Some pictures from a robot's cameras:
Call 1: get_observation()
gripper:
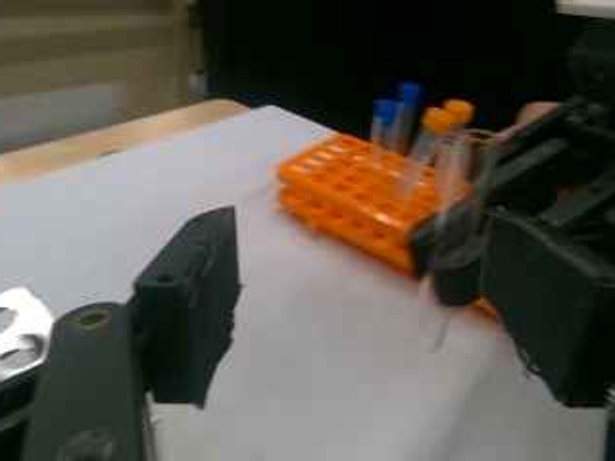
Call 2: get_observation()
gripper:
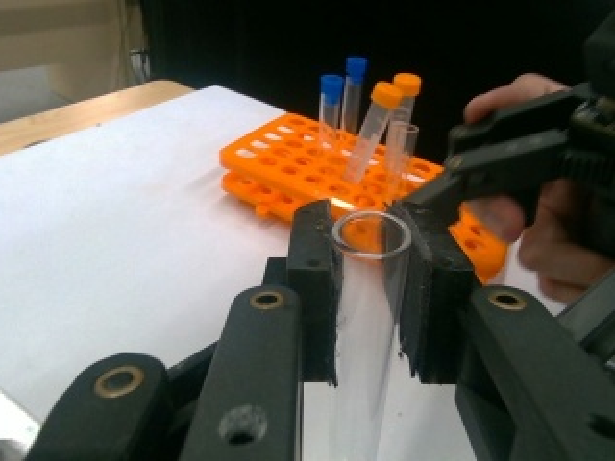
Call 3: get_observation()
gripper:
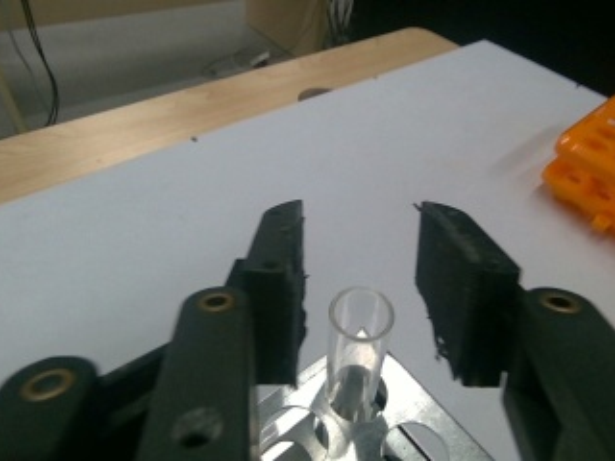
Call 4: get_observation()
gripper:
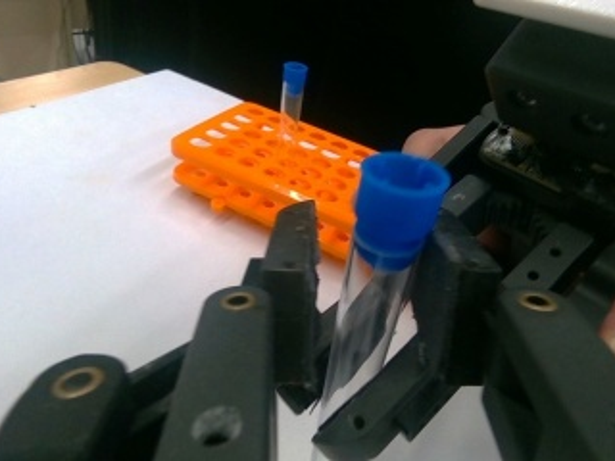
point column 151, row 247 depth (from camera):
30 centimetres
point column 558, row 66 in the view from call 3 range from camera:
99 centimetres
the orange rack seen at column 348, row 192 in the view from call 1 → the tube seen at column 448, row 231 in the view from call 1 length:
20 centimetres
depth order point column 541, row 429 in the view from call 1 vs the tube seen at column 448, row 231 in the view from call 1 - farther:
point column 541, row 429 in the view from call 1
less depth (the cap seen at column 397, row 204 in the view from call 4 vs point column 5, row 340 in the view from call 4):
the cap seen at column 397, row 204 in the view from call 4
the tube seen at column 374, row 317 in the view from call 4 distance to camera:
9 centimetres
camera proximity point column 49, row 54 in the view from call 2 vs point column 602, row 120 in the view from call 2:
point column 602, row 120 in the view from call 2
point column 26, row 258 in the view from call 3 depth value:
23 centimetres
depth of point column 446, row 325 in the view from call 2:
7 centimetres
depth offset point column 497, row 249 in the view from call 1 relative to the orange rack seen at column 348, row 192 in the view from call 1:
-26 centimetres
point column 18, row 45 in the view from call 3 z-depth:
118 centimetres
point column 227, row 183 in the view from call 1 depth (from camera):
44 centimetres
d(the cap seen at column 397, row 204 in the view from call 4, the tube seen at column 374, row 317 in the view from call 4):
3 centimetres
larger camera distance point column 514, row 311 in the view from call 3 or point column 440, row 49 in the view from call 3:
point column 440, row 49 in the view from call 3
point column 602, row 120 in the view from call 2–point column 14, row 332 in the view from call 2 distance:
32 centimetres
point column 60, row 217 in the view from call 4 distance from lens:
30 centimetres
